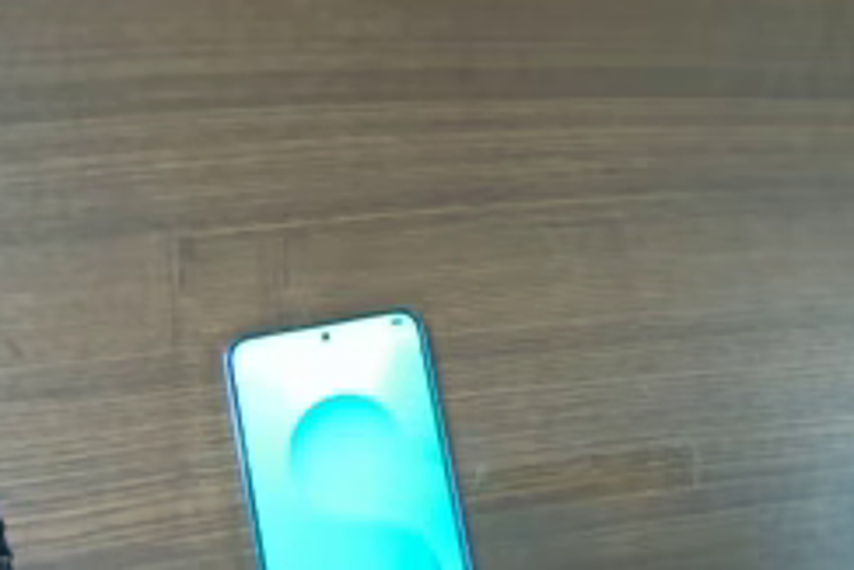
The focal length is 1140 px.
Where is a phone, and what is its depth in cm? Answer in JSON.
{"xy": [330, 382], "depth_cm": 39.3}
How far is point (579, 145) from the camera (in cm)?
45.9
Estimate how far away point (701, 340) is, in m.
0.46
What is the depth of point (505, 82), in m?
0.45
